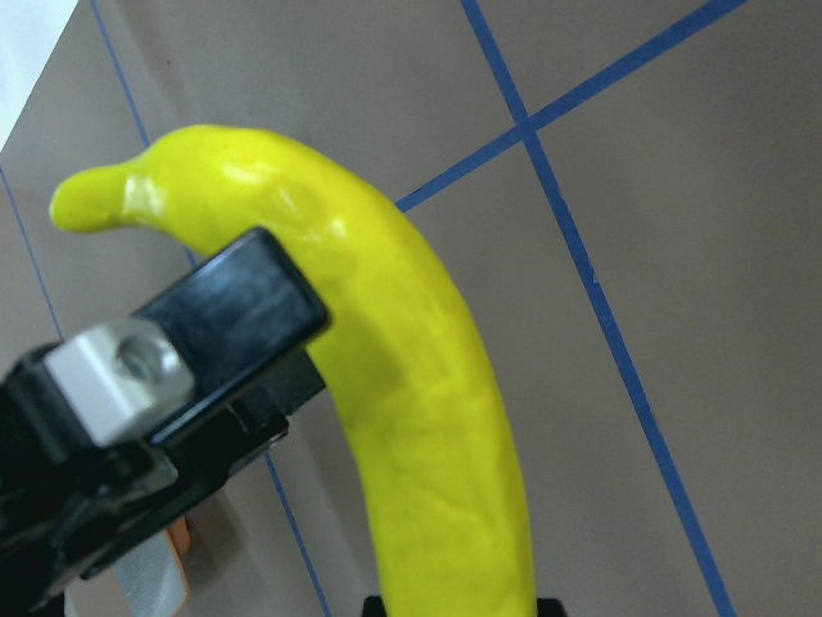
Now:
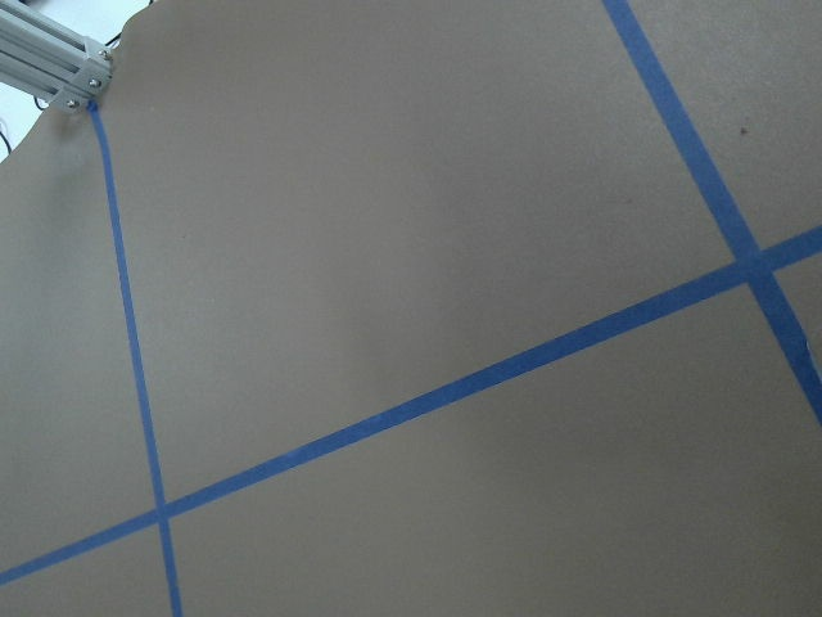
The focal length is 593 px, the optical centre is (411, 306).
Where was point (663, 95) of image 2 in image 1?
out of view
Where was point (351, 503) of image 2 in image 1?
out of view
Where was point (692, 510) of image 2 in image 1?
out of view
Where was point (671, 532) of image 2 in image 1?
out of view
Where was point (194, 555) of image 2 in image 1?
[582, 159]
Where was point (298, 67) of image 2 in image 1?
out of view
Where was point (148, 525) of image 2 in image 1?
[506, 147]
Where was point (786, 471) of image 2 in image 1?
out of view
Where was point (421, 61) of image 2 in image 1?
out of view
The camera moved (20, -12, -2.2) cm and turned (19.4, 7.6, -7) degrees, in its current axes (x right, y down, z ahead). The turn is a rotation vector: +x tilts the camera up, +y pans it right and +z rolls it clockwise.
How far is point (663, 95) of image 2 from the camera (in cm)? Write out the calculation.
In image 1: out of view, so can't triangulate
Depth by eye ~ 28.0 cm
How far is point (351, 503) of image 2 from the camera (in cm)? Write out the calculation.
In image 1: out of view, so can't triangulate
Depth by eye ~ 33.7 cm
